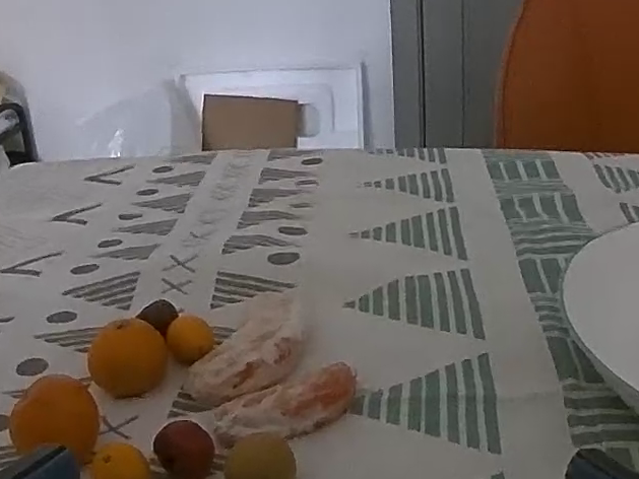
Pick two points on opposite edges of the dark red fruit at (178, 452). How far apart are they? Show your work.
Actual span ≈ 2.5 cm
Opposite edges: (153, 452), (215, 452)
Apparent span = 215 − 153 = 62 px
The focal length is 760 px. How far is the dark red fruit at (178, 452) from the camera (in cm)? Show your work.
Distance = focal length × actual span / apparent span = 760 × 2.5 / 62 = 30.6 cm
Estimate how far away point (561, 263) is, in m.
0.44
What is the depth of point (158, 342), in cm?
35.6
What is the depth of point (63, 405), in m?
0.30
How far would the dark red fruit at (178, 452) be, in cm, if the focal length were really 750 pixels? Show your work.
Distance = focal length × actual span / apparent span = 750 × 2.5 / 62 = 30.2 cm
